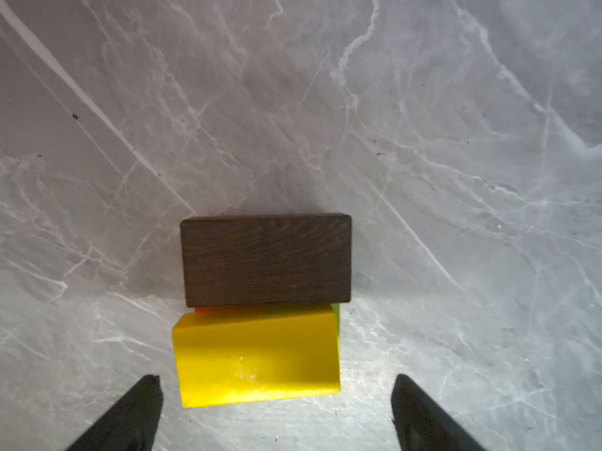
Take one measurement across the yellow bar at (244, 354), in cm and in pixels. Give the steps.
Physical size ≈ 6.0 cm
Edges: (175, 361), (337, 346)
Size in the image = √((337 − 175)² + (361 − 346)²) = 163 px
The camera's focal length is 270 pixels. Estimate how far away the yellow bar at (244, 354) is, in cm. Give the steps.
Distance from the camera = focal length × physical size ÷ size in the image = 270 × 6.0 ÷ 163 = 9.9 cm
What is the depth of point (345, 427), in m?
0.138
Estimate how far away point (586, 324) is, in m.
0.131
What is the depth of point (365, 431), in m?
0.139
